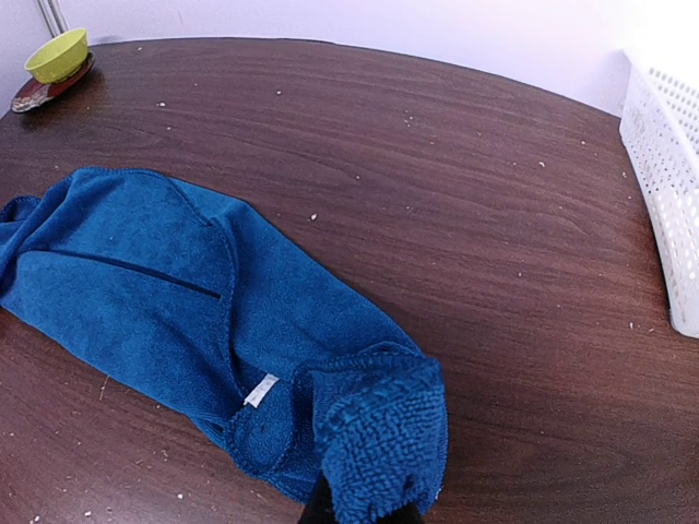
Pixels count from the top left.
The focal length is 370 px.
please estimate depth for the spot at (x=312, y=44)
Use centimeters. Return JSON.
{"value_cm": 43.0}

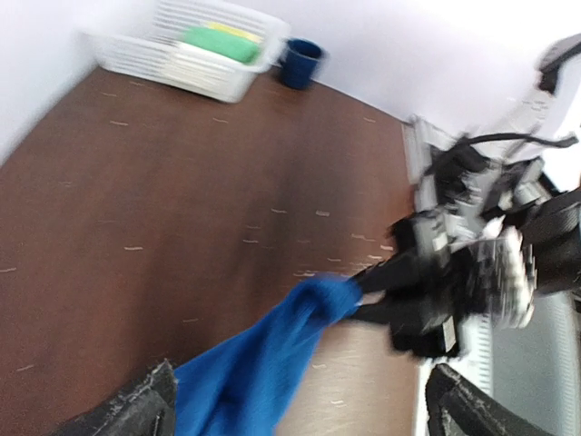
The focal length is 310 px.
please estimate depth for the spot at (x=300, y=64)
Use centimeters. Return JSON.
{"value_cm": 55.4}

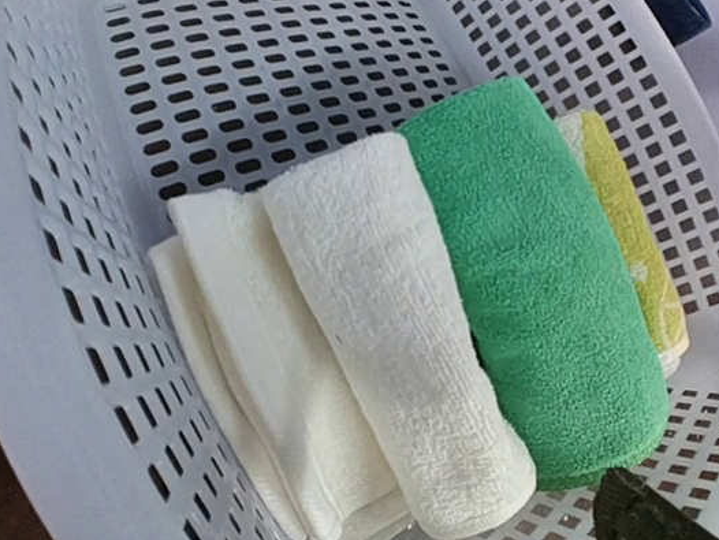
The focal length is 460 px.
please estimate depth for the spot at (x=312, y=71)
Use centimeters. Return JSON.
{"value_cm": 20.3}

